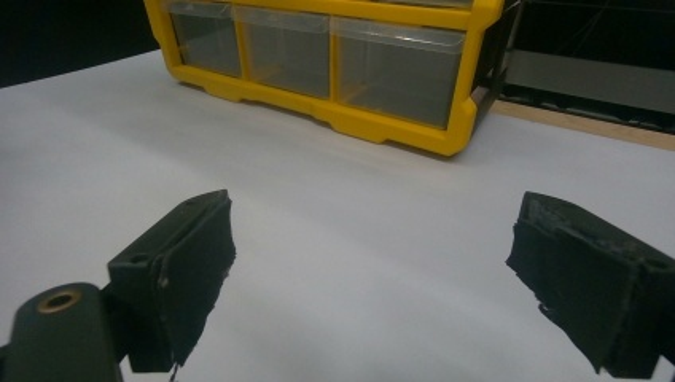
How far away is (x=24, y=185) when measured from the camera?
0.910ft

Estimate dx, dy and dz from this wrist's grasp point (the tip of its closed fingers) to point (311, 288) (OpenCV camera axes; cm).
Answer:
(-2.3, 4.9, 8.4)

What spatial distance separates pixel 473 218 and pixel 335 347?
13.6cm

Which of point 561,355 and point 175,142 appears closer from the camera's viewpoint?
point 561,355

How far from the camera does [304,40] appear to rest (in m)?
0.329

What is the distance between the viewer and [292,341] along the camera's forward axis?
6.73 inches

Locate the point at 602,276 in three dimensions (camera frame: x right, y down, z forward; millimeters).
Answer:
(50, 16, 65)

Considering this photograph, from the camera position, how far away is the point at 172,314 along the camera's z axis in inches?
2.69

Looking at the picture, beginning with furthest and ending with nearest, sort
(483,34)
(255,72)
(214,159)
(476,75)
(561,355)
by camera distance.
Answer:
(255,72) → (214,159) → (476,75) → (483,34) → (561,355)

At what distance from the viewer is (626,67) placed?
4.240 feet

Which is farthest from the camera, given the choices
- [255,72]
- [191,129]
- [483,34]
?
[255,72]

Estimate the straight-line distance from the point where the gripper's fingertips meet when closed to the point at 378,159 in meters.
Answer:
0.201

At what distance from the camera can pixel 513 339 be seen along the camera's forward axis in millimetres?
170

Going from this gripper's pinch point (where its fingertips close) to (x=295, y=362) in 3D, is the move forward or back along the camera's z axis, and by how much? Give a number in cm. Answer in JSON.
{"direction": "forward", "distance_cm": 5.0}

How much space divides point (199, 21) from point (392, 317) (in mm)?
383

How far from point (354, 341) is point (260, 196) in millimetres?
136

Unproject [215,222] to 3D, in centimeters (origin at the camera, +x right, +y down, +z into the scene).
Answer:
(-3.0, 0.8, 8.5)

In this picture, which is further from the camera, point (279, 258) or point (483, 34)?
point (483, 34)

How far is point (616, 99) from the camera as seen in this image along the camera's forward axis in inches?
53.14

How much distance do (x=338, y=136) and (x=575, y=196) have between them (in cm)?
20.7

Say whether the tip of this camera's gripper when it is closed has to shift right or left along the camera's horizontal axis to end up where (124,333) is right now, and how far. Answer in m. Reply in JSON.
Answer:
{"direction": "left", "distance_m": 0.050}

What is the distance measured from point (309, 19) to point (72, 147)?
25.5 cm

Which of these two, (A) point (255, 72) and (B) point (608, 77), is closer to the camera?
(A) point (255, 72)

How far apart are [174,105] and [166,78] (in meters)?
0.104

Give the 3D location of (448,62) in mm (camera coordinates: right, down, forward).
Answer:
(86, -99, 266)

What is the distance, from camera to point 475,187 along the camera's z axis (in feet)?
0.901

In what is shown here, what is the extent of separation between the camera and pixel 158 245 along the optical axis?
6.9 centimetres
